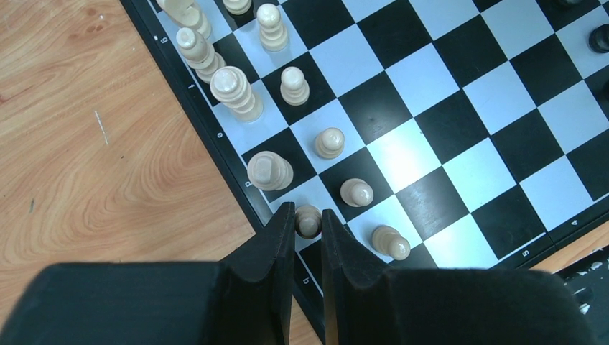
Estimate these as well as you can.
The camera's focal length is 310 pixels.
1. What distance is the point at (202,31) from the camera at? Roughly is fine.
17 centimetres.
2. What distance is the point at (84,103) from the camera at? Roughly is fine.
19 centimetres.
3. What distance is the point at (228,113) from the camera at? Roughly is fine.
17 centimetres.
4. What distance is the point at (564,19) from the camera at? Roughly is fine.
18 centimetres.
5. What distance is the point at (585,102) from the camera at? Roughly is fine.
18 centimetres.
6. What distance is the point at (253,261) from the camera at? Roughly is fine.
8 centimetres.
